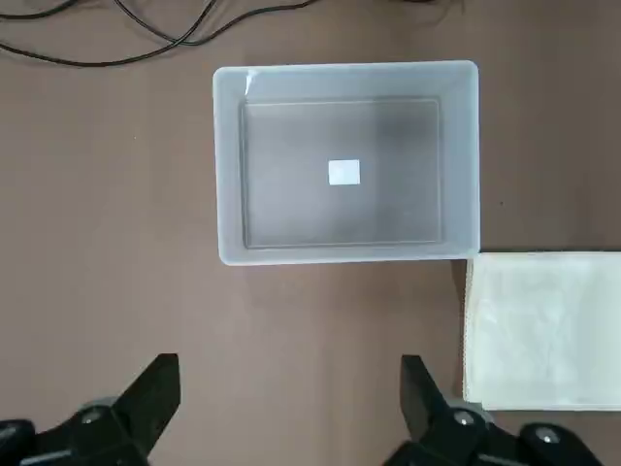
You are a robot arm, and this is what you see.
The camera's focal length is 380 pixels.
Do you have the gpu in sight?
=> No
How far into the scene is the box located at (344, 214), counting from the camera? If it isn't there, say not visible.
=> It's 22.3 in away.
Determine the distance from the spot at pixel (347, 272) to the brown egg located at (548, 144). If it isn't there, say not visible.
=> not visible
